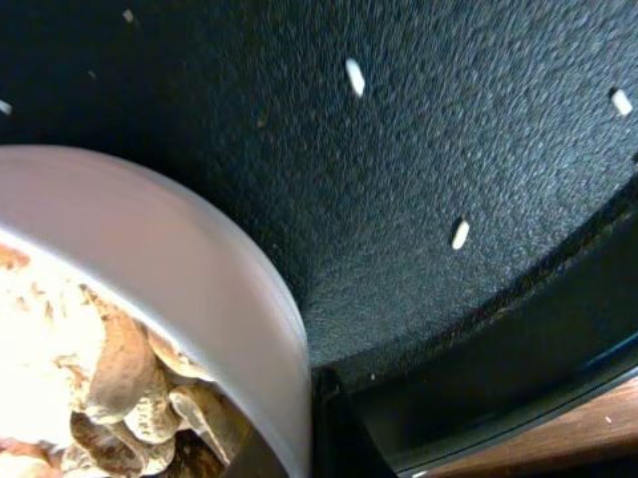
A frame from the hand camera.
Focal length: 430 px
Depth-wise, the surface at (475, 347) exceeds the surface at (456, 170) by 24 millimetres.
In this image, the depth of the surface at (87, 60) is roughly 81 millimetres.
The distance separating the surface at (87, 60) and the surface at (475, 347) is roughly 111 millimetres.
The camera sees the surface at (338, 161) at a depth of 90 millimetres.
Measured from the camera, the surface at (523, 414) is 102 millimetres away.
